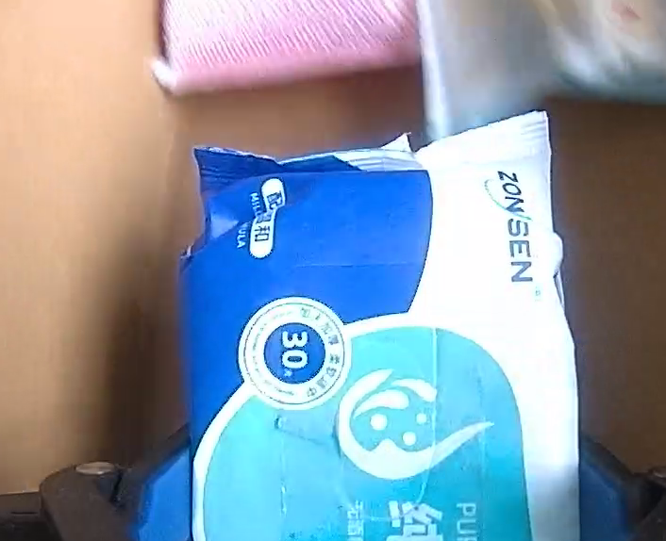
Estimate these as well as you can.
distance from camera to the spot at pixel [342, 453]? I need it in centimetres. 10.8 cm, roughly.
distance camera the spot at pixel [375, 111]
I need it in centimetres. The camera is 20.1 cm from the spot at pixel [375, 111].
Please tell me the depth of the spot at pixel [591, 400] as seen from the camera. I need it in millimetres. Depth: 162 mm.
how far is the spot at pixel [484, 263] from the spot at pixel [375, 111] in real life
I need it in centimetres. Roughly 10.0 cm in a straight line.
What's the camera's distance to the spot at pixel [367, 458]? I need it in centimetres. The depth is 10.7 cm.
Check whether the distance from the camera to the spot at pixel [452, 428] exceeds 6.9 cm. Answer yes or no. yes
